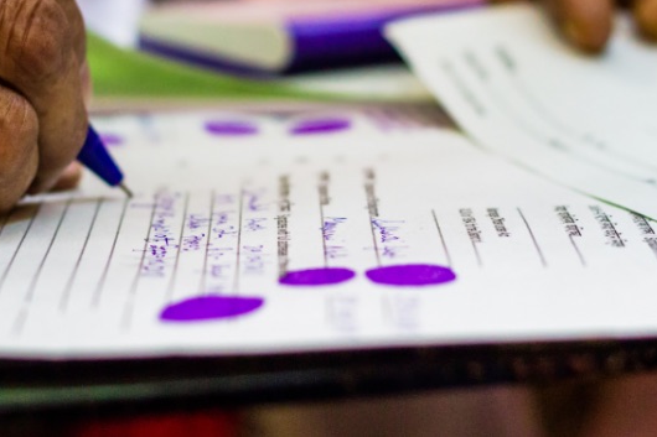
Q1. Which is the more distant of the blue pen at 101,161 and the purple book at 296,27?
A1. The purple book

